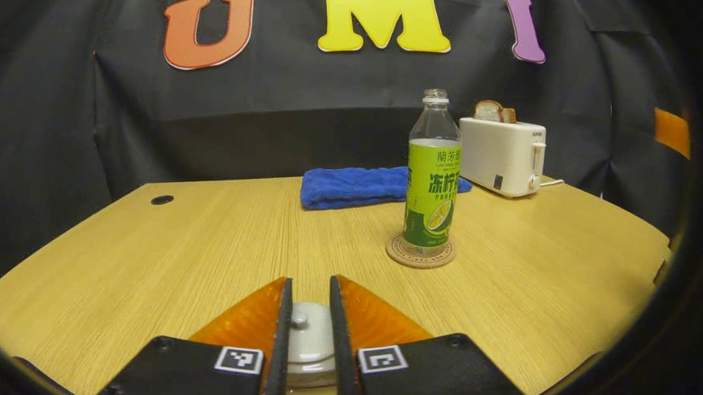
Report the depth value at the coaster at column 420, row 253. In millimetres, please.
Answer: 287 mm
What's nearer the camera in this picture, the teapot lid at column 308, row 340 or the bench at column 178, row 259?
Answer: the teapot lid
How far away does the surface at column 345, row 294 sit from the point where this was shot? In millimetres, please.
Answer: 134 mm
Please report the distance between the lens and the surface at column 329, row 162. In millimetres, please.
Answer: 598 mm
